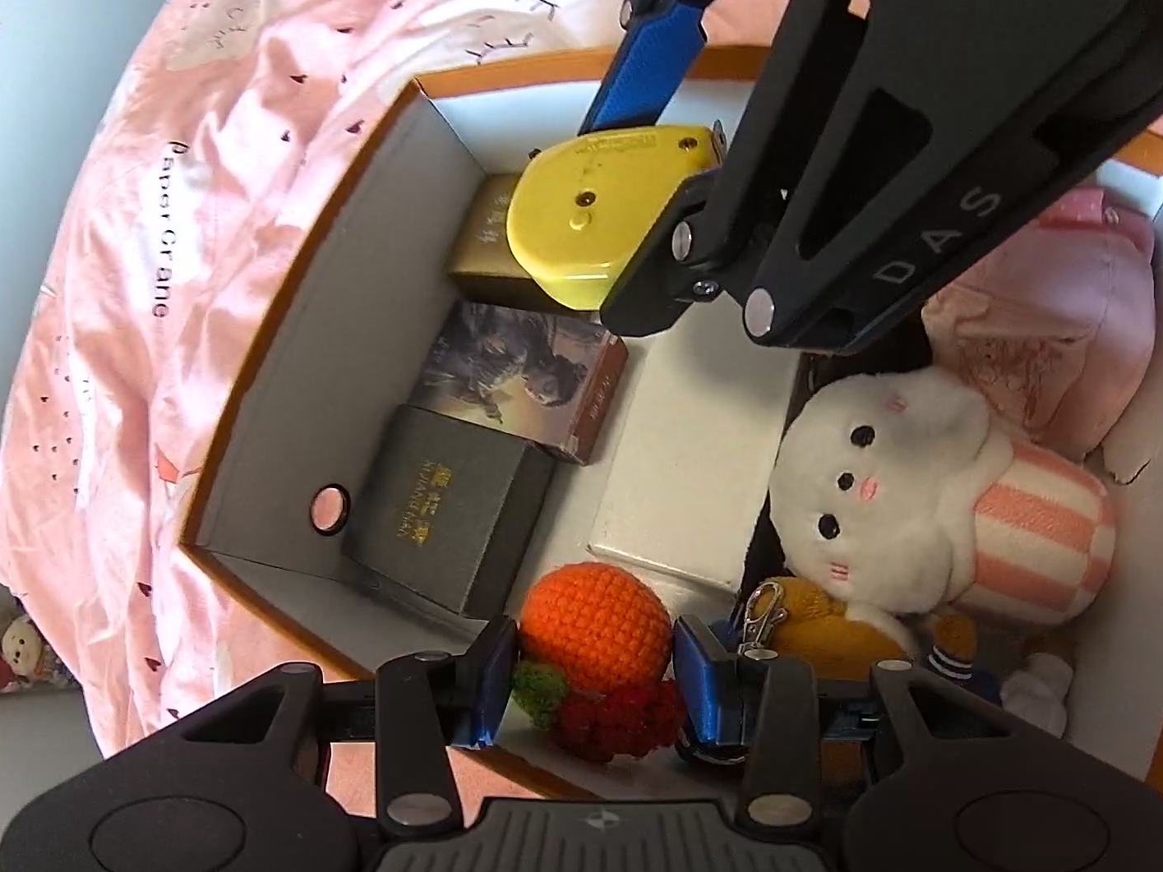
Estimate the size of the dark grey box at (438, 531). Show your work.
Real size ~ 7.9 cm
Opposite edges: (414, 602), (477, 424)
Size in pixels = sqrt((477 - 414)**2 + (602 - 424)**2) = 189 px
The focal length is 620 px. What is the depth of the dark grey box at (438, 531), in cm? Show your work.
Distance from the camera = focal length * real size / size in pixels = 620 * 7.9 / 189 = 25.9 cm
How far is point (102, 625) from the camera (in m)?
0.444
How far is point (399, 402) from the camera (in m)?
0.274
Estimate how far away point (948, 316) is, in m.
0.158
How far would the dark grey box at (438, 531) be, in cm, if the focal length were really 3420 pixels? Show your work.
Distance from the camera = focal length * real size / size in pixels = 3420 * 7.9 / 189 = 143.0 cm
